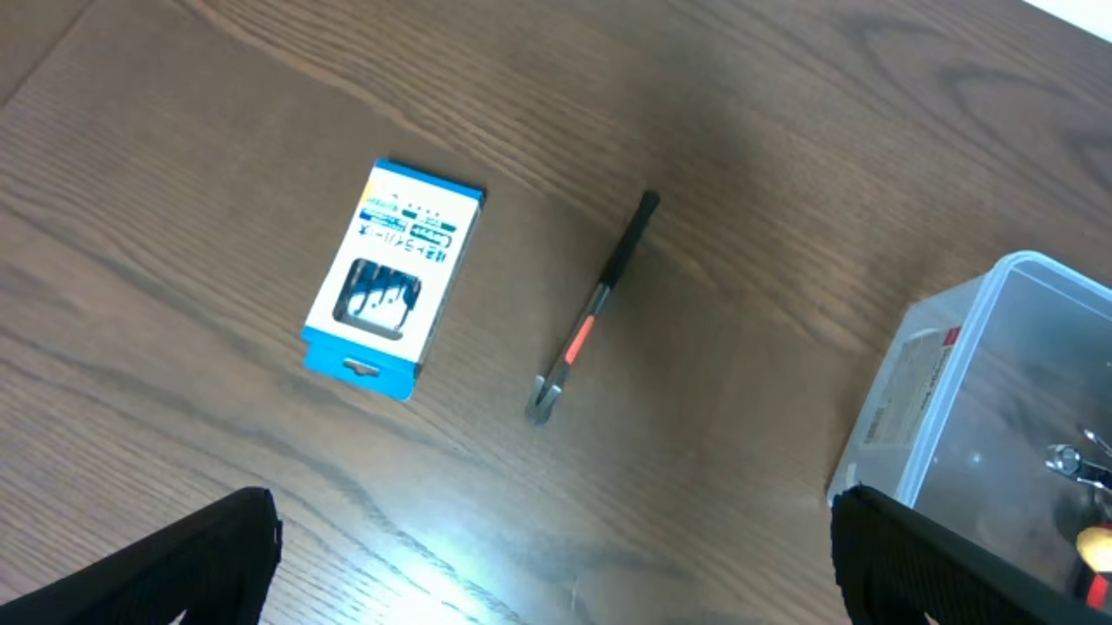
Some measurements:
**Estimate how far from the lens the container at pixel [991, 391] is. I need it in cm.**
~40.1 cm.

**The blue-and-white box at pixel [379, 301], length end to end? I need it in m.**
~0.151 m.

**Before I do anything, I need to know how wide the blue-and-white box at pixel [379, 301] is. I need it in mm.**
~77 mm.

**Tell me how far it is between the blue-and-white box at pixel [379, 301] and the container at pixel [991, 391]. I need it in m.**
~0.434 m.

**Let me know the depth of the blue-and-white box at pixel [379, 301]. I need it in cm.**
~37.1 cm.

